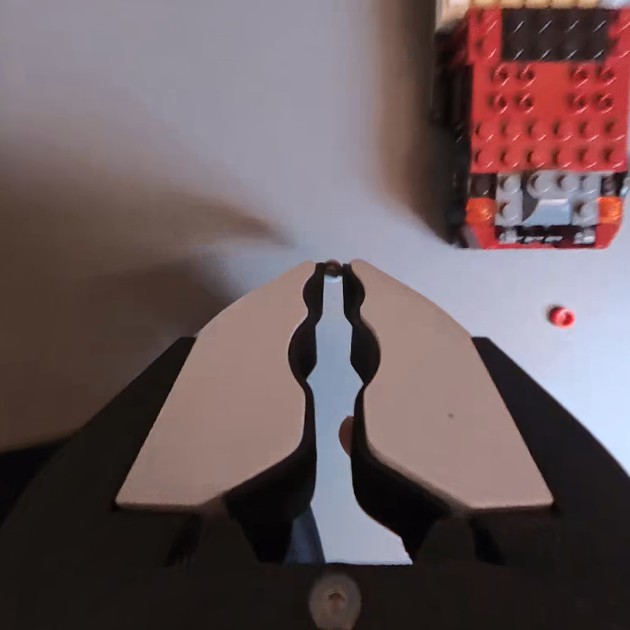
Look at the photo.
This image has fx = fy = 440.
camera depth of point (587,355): 7 in
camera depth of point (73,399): 7 in
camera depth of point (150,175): 6 in
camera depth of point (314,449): 3 in
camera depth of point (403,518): 3 in
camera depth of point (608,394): 7 in
